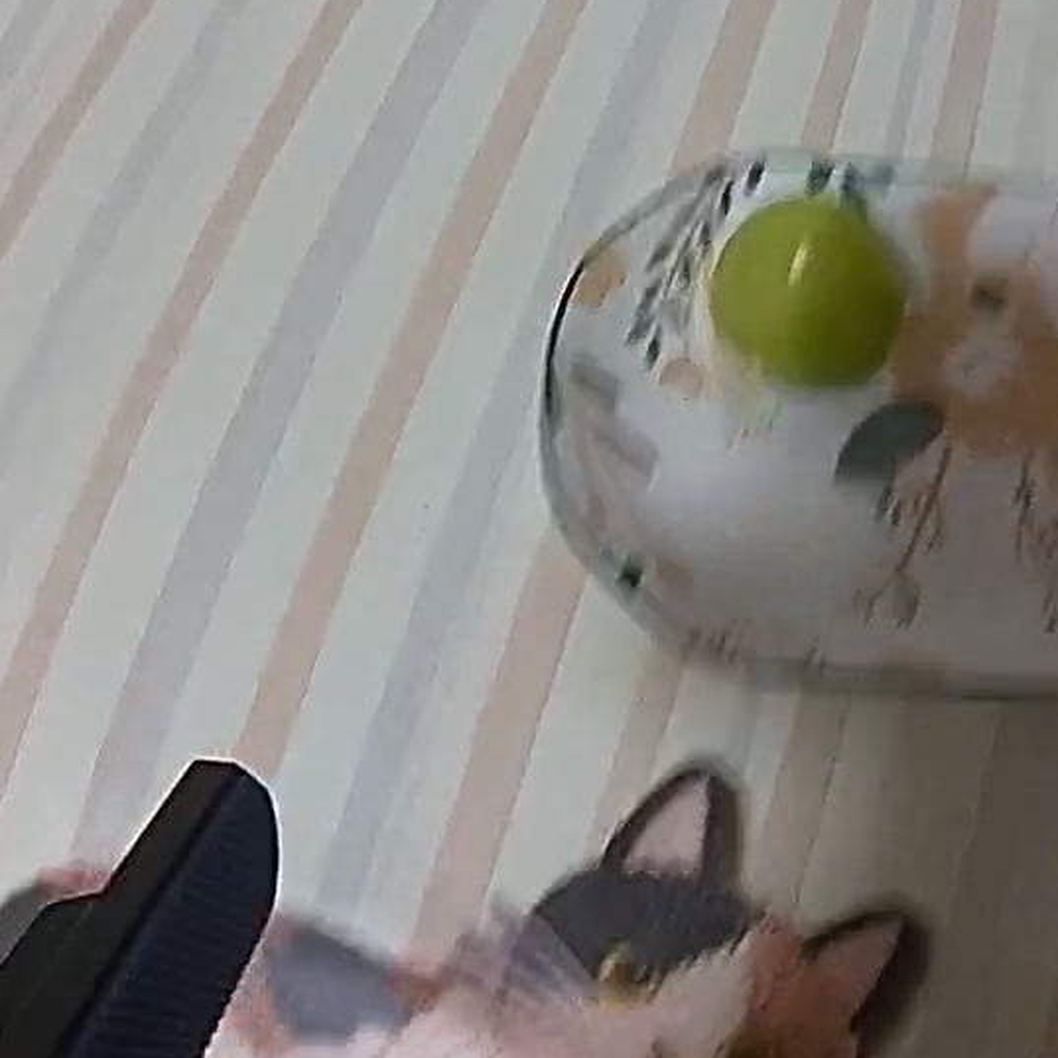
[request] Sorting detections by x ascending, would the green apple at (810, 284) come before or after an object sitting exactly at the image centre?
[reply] after
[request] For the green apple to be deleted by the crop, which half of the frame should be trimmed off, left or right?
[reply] right
